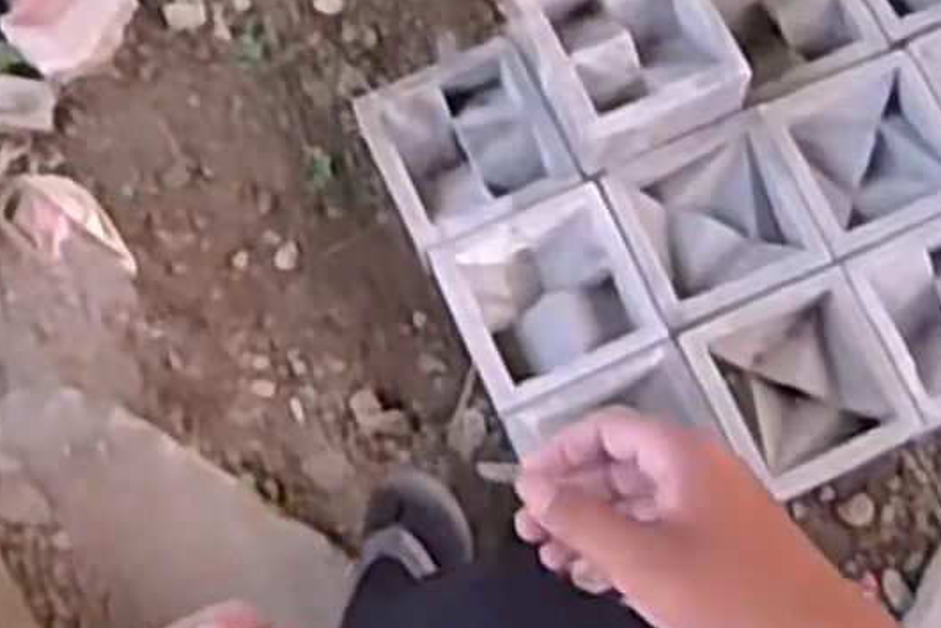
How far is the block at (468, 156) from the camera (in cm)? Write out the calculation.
Opposite edges: (382, 178), (546, 106)
Real size ≈ 20.9 cm
Apparent size = √((546 − 382)² + (178 − 106)²) = 179 px
Focal length ≈ 1400 px
Depth = focal length × real size / apparent size = 1400 × 20.9 / 179 = 163.5 cm
